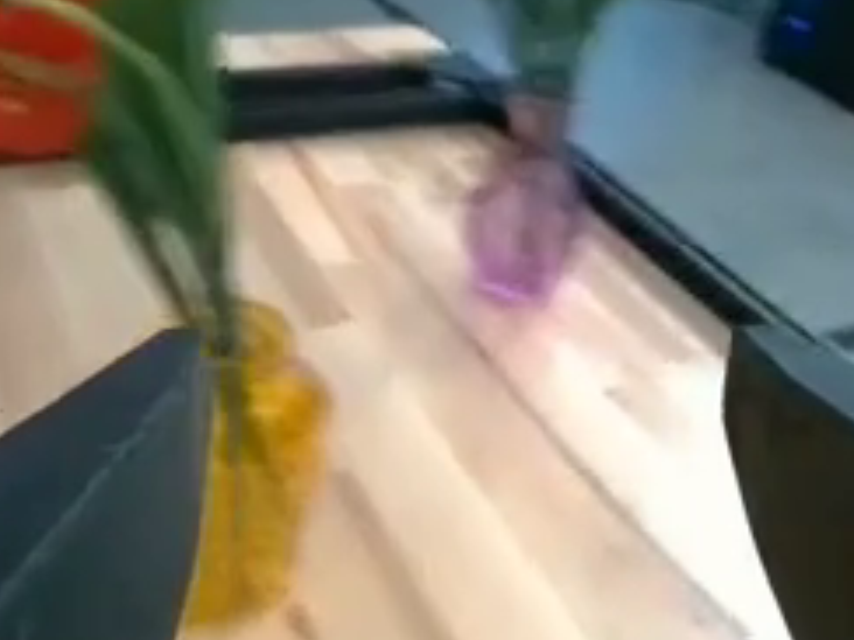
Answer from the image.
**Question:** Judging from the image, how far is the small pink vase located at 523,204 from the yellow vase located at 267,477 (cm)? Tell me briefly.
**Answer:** Somewhere around 23.4 cm.

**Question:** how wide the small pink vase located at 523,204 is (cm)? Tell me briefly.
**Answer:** 5.4 cm wide.

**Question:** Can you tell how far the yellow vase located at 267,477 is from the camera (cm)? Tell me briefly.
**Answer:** 36.9 cm.

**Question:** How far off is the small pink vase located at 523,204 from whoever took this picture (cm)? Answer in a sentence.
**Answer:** It's 56.0 cm away.

